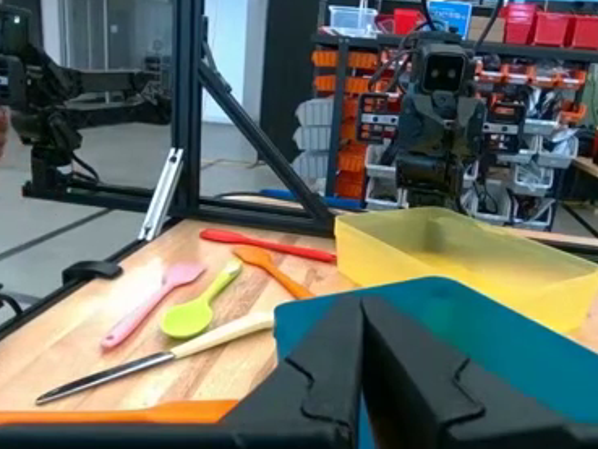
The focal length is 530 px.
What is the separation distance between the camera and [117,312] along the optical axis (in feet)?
1.697

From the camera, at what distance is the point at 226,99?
0.754 metres

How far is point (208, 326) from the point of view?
0.491m

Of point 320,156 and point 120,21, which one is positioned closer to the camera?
point 320,156

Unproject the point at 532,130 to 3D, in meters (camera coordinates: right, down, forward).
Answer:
(0.945, -0.381, 2.100)

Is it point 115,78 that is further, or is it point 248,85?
point 248,85

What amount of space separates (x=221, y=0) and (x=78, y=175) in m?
3.834

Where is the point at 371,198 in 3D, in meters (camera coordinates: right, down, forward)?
(0.316, -0.112, 2.264)

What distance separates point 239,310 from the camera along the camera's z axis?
540 mm

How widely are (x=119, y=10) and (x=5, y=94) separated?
4.241 metres

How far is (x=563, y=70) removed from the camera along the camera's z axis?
207.6 cm

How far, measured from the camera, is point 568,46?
80.37 inches

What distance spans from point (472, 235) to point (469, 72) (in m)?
0.217

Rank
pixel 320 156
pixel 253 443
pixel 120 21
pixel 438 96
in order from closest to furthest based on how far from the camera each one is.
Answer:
pixel 253 443 < pixel 438 96 < pixel 320 156 < pixel 120 21

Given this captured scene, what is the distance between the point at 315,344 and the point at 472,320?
408mm

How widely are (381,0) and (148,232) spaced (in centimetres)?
264.8

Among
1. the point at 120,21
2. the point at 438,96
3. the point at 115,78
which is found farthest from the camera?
the point at 120,21

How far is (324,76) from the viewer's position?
2716mm

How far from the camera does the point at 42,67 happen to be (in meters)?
0.696

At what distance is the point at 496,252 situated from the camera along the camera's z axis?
2.174ft

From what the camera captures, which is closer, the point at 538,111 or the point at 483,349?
the point at 483,349

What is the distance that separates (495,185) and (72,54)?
11.871ft

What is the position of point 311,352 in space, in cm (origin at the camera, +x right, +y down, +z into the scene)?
(0.2, 1.9, 7.7)
